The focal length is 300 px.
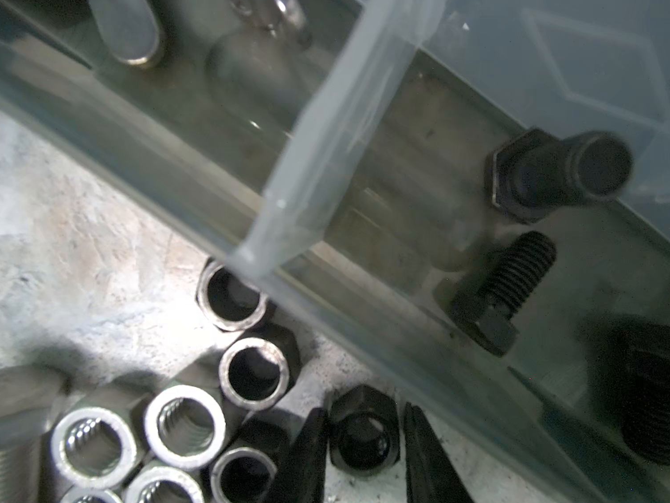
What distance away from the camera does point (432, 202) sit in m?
0.088

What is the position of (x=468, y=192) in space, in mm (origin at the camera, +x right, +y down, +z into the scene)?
(41, -17, 87)

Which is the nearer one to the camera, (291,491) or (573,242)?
(291,491)

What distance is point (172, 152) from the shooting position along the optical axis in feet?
0.314

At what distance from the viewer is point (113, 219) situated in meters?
0.100

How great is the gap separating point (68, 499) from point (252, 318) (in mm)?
75

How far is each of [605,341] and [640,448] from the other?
0.028m

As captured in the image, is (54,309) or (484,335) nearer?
(484,335)

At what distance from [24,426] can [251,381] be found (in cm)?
5.9

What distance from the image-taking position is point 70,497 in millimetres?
96

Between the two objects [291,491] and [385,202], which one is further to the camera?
[385,202]

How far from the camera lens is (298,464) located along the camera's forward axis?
0.071 metres

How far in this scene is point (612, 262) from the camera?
0.085m

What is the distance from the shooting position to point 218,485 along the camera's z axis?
9.0cm

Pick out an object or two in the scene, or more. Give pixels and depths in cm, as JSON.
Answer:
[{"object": "black nut", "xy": [364, 436], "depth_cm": 9.0}, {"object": "tabletop", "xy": [42, 197], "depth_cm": 10.1}, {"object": "silver nuts", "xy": [184, 422], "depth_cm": 9.4}, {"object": "black screws", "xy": [502, 294], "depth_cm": 7.6}]

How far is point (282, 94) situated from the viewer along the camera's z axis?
8.9 centimetres

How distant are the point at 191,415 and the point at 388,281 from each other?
72 mm

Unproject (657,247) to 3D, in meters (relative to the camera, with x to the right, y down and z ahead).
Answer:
(0.099, -0.001, 0.083)
